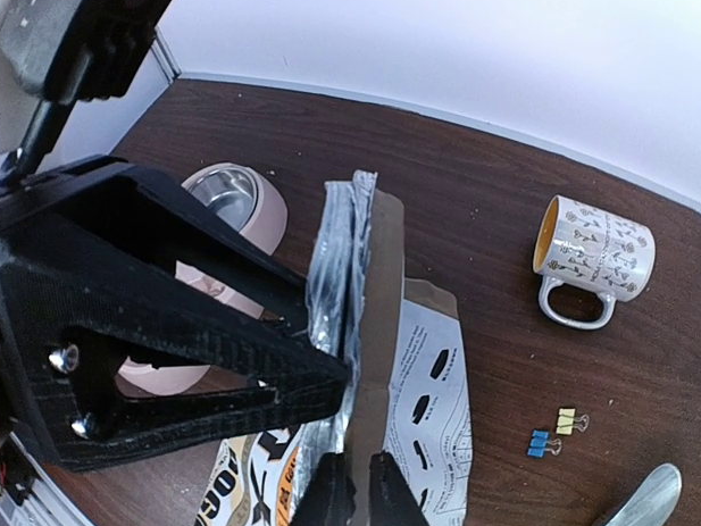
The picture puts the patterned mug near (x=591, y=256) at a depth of 32.6cm.
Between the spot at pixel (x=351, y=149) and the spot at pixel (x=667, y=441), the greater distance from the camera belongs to the spot at pixel (x=351, y=149).
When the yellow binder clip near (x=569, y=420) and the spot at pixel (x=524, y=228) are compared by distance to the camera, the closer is the yellow binder clip near (x=569, y=420).
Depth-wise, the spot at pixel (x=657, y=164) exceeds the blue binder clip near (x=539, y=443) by 10.6cm.
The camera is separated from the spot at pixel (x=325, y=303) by 10.2cm.
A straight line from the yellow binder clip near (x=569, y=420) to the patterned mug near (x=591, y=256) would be 16.6cm long.
